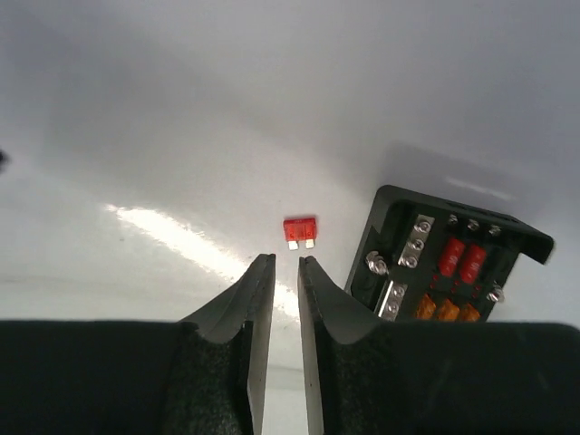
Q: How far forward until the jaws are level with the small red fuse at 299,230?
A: 49 millimeters.
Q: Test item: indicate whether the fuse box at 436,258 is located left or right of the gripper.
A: Right.
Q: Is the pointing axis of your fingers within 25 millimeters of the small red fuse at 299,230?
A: No.
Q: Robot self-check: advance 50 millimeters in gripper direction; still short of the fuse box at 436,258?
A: No.
